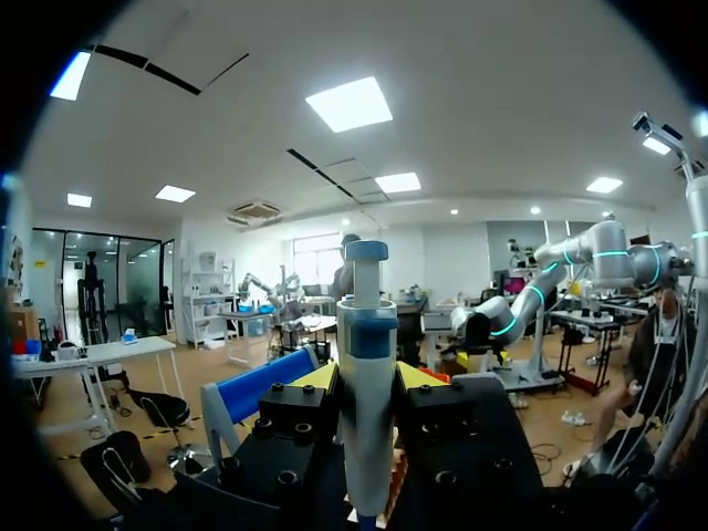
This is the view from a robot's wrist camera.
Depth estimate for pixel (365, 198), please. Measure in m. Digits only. 4.001
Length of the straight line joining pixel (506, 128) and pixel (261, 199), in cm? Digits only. 371.5
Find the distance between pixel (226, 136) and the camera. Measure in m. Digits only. 1.719
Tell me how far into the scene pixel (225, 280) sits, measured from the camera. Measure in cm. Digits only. 447.1
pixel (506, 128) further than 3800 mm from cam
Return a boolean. False
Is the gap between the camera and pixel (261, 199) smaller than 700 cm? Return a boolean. True
